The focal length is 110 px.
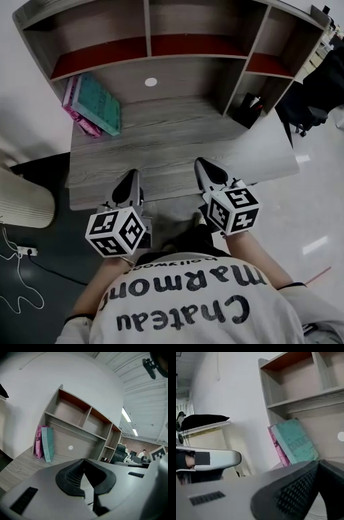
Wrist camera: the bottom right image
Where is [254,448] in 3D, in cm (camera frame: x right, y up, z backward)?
(-4.9, -11.0, -105.5)

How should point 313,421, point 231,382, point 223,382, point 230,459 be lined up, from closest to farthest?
1. point 230,459
2. point 313,421
3. point 231,382
4. point 223,382

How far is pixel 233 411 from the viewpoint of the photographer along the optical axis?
3.891ft

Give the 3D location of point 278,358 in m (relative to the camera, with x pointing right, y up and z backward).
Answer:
(0.053, 0.344, -0.419)

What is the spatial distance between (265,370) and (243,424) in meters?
0.606

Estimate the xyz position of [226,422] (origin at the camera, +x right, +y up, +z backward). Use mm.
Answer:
(-264, 93, -915)

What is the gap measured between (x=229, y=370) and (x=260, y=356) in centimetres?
52.2

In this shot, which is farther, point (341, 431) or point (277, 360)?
point (277, 360)

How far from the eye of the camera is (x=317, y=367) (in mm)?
281

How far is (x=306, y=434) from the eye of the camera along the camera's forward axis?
559mm

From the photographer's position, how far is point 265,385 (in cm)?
54.3

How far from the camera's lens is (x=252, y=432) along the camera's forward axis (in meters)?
0.991

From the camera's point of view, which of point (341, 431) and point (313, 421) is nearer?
point (341, 431)

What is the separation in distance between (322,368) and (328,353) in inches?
4.59

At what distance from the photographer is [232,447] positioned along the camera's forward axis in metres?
1.491

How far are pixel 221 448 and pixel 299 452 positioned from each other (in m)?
0.628

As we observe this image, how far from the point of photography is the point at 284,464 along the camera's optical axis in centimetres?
54.0

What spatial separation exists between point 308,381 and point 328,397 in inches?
5.50

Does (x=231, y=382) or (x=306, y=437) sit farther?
(x=231, y=382)

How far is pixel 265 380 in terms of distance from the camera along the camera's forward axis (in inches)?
21.30

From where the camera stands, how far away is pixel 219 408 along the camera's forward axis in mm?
1531

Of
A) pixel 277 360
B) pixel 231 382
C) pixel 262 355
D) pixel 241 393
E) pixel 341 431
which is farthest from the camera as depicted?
pixel 231 382

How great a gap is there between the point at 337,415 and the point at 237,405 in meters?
0.912
